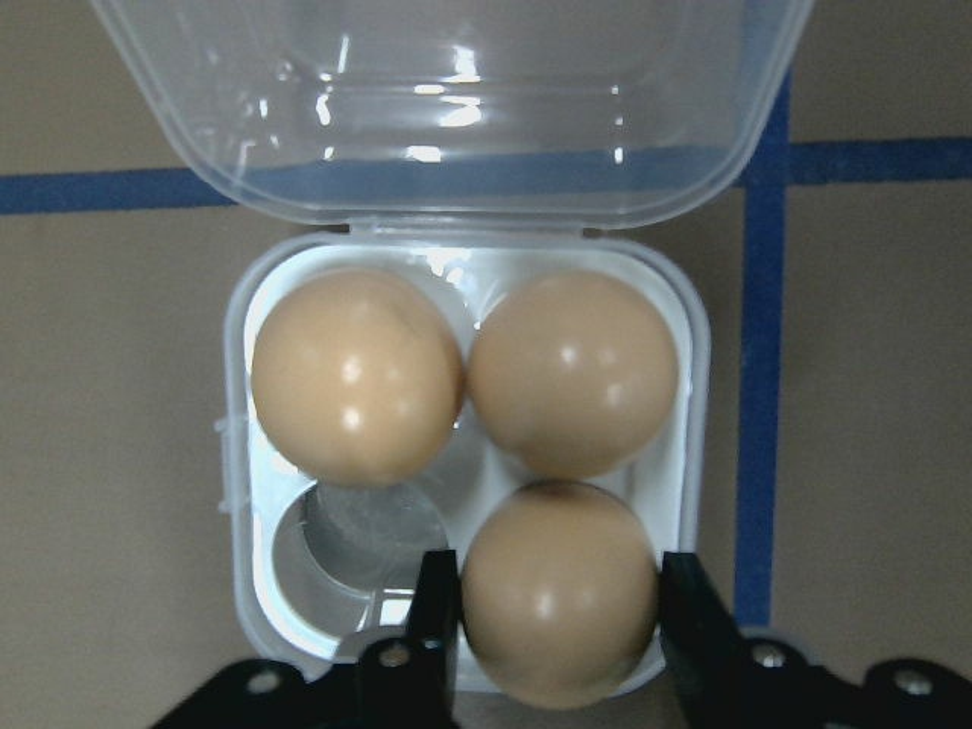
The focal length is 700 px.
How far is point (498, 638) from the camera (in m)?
0.13
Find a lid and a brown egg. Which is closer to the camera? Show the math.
Lid: at (538, 113), depth ≈ 17.1 cm
Brown egg: at (558, 573), depth ≈ 13.3 cm
Depths: 13.3 < 17.1
Closer to the camera: brown egg
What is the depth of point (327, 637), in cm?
16.7
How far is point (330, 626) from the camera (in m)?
0.17
